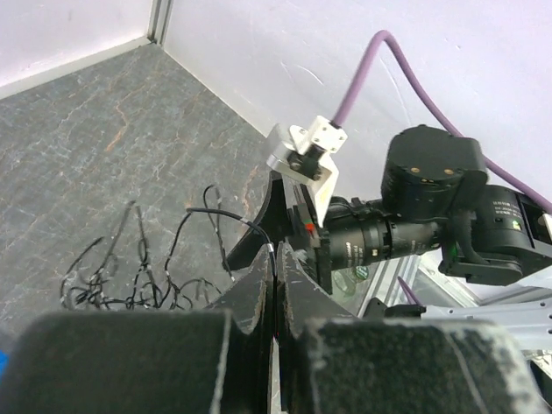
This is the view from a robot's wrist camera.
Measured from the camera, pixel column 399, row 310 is 0.53 meters away.
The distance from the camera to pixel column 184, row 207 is 0.60 meters.
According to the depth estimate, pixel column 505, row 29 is 0.50 meters from the camera.
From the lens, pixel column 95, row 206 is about 0.53 meters away.
